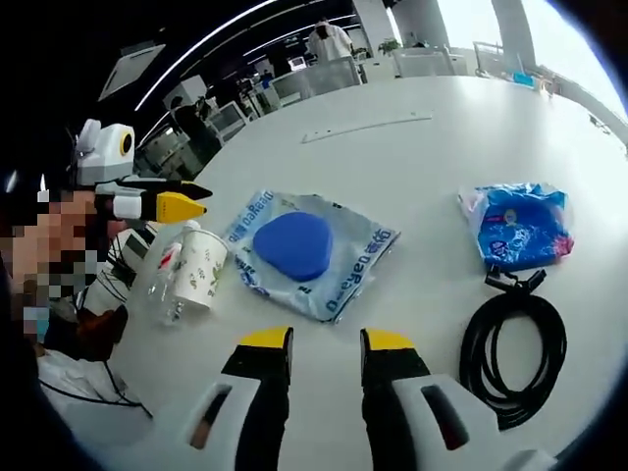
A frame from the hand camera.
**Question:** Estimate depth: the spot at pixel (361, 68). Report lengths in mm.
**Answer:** Approx. 2029 mm

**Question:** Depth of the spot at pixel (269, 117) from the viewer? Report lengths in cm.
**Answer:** Approx. 81.6 cm

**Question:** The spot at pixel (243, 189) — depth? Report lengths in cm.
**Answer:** Approx. 38.4 cm

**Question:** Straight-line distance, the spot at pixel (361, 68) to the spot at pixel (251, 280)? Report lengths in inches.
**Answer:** Approx. 118.7 in

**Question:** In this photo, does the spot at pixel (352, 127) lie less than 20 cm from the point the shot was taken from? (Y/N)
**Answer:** N

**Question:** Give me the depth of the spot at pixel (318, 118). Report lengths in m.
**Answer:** Approx. 0.529 m

